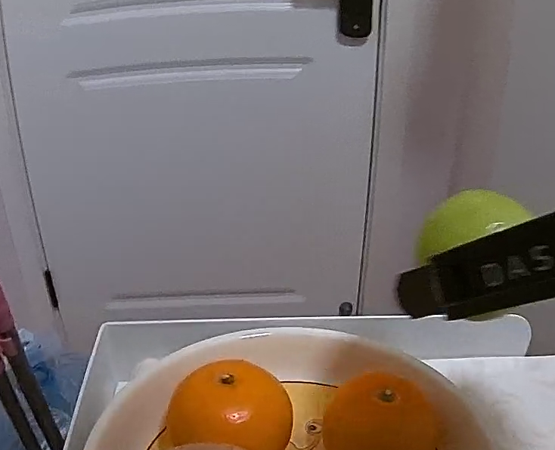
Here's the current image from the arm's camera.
camera to the oranges located at (230, 409) distance pls
Tell me briefly. -> 0.237 metres from the camera.
From where this photo was taken, how far away is the bowl located at (460, 409)? Tell me briefly. -> It's roughly 0.259 metres from the lens.
What depth would a depth sensor at the camera report for pixel (520, 11)? Tell me briefly. -> About 0.842 metres.
From where this photo was taken, how far away is pixel (397, 165)? Tell me briefly. -> Roughly 1.193 metres.
How much is the distance from the bowl located at (460, 409) to the oranges located at (230, 409)? Tell me briefly. -> It's about 0.115 metres.
Give me the depth of pixel (133, 239). Tell me briefly. -> About 1.238 metres.
Depth reading at pixel (182, 191)? Tell me briefly. -> That's 1.193 metres.
